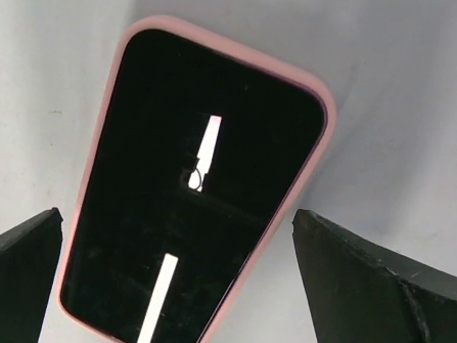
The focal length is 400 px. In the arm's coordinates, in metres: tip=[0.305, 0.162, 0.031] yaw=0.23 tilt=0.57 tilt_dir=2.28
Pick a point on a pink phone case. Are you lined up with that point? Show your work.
Pink phone case: pixel (229, 48)
Where the gripper would land: (182, 208)
Offset right in the image ≈ 0.016 m
Offset up in the image ≈ 0.060 m
Image right, in the arm's axes = (cos(yaw), sin(yaw)) = (cos(0.23), sin(0.23)) = (0.974, 0.228)
Image up, in the arm's axes = (-sin(yaw), cos(yaw)) = (-0.228, 0.974)
Move = offset right × image right + offset up × image up = 0.016 × (0.974, 0.228) + 0.060 × (-0.228, 0.974) = (0.002, 0.062) m
New position = tip + move = (0.305, 0.162) + (0.002, 0.062) = (0.307, 0.224) m
Distance to move = √(0.002² + 0.062²) = 0.062 m
Lined up (within 0.02 m)? 0.062 ≥ 0.02, so no
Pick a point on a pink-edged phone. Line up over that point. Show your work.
Pink-edged phone: pixel (213, 132)
Where the gripper would land: (182, 208)
Offset right in the image ≈ 0.012 m
Offset up in the image ≈ 0.032 m
Image right, in the arm's axes = (cos(yaw), sin(yaw)) = (cos(0.23), sin(0.23)) = (0.974, 0.228)
Image up, in the arm's axes = (-sin(yaw), cos(yaw)) = (-0.228, 0.974)
Move = offset right × image right + offset up × image up = 0.012 × (0.974, 0.228) + 0.032 × (-0.228, 0.974) = (0.004, 0.034) m
New position = tip + move = (0.305, 0.162) + (0.004, 0.034) = (0.309, 0.196) m
Distance to move = √(0.004² + 0.034²) = 0.034 m
Lined up before the move (within 0.02 m)? 0.034 ≥ 0.02, so no
